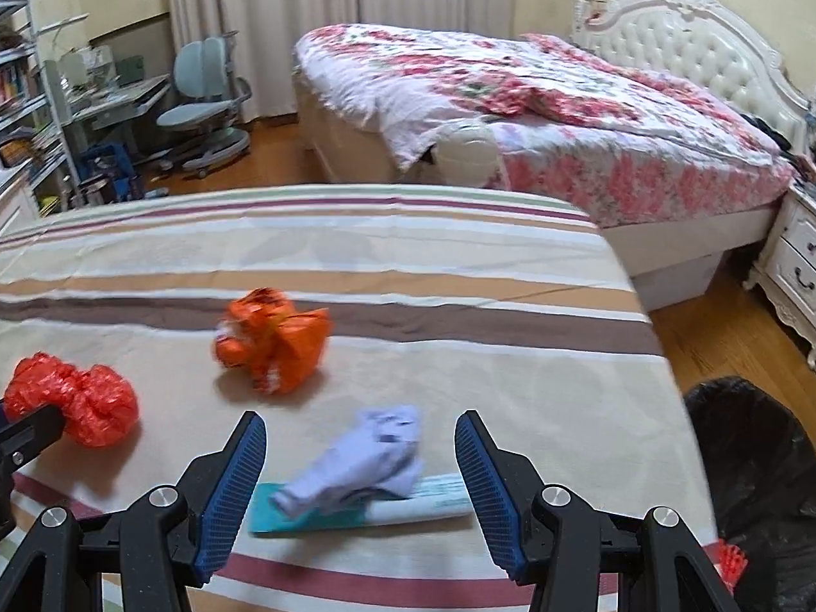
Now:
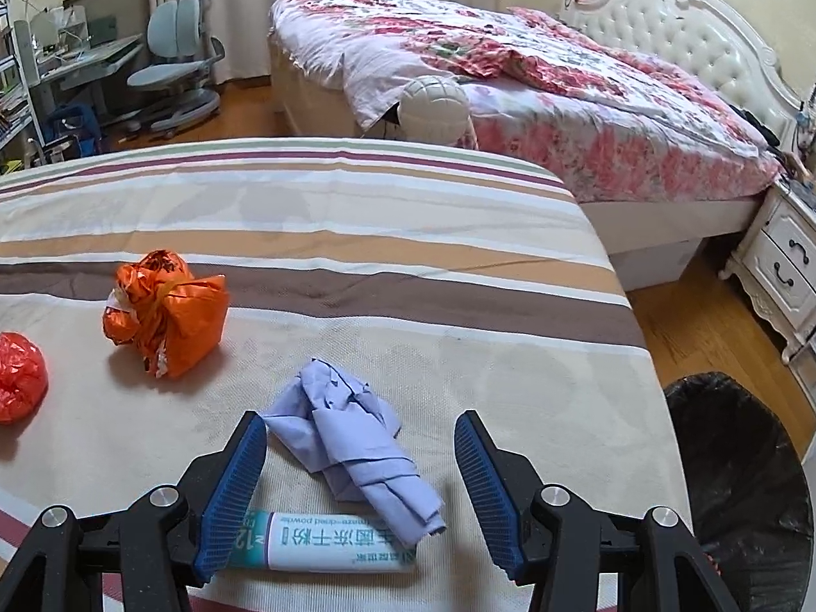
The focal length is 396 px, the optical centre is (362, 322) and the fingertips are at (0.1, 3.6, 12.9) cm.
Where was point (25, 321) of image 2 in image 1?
[118, 349]
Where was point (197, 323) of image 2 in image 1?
[306, 347]
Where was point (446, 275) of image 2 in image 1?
[496, 305]
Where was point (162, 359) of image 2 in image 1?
[274, 378]
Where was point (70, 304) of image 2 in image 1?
[166, 334]
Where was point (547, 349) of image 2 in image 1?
[580, 360]
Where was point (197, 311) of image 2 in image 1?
[306, 338]
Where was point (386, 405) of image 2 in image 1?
[456, 410]
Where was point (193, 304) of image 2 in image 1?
[303, 332]
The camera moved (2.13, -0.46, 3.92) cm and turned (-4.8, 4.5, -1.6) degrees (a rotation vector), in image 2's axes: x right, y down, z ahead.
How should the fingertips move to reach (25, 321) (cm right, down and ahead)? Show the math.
In image 1: (118, 349)
Lens distortion: too large to triangulate
Depth ~ 16.6 cm
Right of the camera ~ -19.3 cm
Down from the camera ~ 0.0 cm
From the fingertips = (right, down, depth) - fingertips = (-19.3, 0.0, 16.6) - (0.1, 3.6, 12.9) = (-19.4, -3.6, 3.7) cm
Between the fingers? no
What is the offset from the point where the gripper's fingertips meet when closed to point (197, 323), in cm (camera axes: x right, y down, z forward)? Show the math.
In image 1: (306, 347)
Lens distortion: too large to triangulate
Depth ~ 13.8 cm
Right of the camera ~ -6.1 cm
Down from the camera ~ 0.0 cm
From the fingertips = (right, down, depth) - fingertips = (-6.1, 0.0, 13.8) - (0.1, 3.6, 12.9) = (-6.2, -3.6, 0.9) cm
Between the fingers? no
